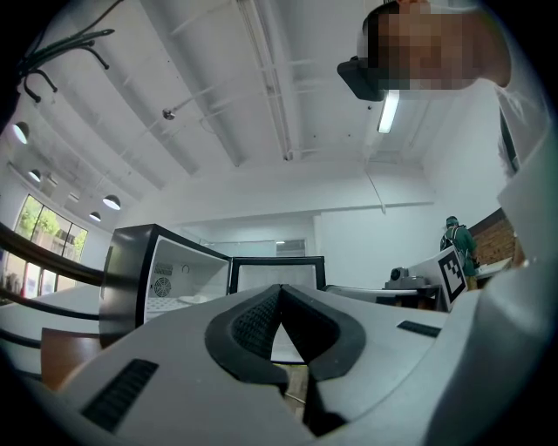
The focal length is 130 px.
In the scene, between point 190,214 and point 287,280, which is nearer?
point 287,280

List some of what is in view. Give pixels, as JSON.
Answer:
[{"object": "small black fridge", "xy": [131, 280]}]

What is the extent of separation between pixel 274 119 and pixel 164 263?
2953 mm

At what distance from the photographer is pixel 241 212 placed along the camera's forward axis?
116.26 inches

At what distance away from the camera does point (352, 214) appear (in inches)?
99.93

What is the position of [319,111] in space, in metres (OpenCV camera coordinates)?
(0.836, -2.276, 2.194)

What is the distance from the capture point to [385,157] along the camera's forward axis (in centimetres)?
282.4

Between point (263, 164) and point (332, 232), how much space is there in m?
2.504

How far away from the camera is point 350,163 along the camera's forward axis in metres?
3.036

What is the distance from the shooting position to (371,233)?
2.326 meters

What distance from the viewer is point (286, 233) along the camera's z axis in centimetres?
336.6

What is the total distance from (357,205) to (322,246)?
117.8cm

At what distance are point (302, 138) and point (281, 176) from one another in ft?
3.495

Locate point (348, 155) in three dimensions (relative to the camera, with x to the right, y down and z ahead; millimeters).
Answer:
(1865, -1788, 3093)

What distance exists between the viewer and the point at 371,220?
2.418 metres

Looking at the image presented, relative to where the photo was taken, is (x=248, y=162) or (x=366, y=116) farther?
(x=248, y=162)

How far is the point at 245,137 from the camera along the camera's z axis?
282.6 cm

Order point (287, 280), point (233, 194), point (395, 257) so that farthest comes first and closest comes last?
point (233, 194), point (395, 257), point (287, 280)
